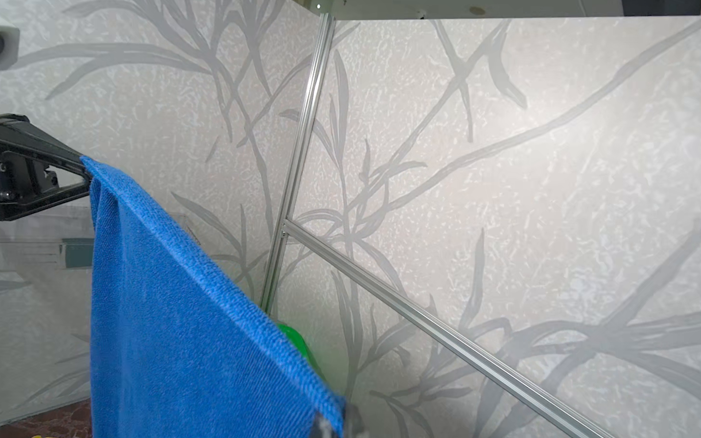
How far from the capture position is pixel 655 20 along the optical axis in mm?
489

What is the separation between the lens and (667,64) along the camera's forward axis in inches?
18.92

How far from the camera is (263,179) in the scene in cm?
93.9

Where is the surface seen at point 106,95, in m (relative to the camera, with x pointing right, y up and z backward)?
(-0.480, 0.227, -0.624)

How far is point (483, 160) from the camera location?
25.30 inches

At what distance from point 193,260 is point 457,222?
0.607 metres

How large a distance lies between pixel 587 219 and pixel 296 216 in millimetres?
723

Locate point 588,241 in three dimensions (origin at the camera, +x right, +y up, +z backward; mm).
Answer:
(376, -35, -535)

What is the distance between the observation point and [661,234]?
480mm

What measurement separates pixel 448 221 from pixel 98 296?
60.1cm

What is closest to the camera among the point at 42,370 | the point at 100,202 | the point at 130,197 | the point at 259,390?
the point at 259,390

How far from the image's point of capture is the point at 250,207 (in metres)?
0.941

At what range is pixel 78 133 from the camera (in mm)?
609

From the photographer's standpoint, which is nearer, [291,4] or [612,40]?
[612,40]

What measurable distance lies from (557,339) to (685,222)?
23.4 centimetres

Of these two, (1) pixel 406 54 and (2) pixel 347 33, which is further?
(2) pixel 347 33

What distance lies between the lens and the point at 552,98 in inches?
22.43

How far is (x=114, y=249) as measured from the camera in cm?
23.3

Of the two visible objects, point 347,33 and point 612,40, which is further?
point 347,33

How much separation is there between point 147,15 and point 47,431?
804 millimetres

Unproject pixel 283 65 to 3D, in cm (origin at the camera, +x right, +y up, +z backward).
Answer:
(-18.2, 37.9, -87.2)

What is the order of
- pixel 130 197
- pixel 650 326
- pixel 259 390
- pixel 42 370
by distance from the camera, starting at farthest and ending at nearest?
pixel 42 370 → pixel 650 326 → pixel 130 197 → pixel 259 390

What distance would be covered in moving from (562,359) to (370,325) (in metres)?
0.407
